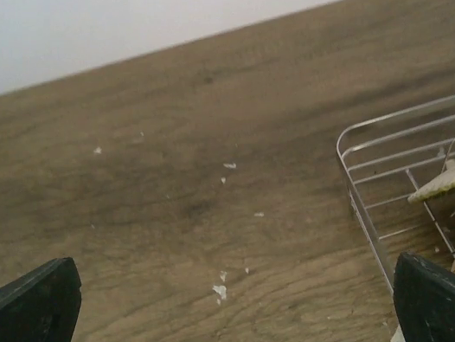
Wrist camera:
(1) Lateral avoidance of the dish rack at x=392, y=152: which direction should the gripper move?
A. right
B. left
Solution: B
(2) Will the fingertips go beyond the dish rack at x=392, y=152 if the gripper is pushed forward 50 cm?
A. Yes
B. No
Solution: A
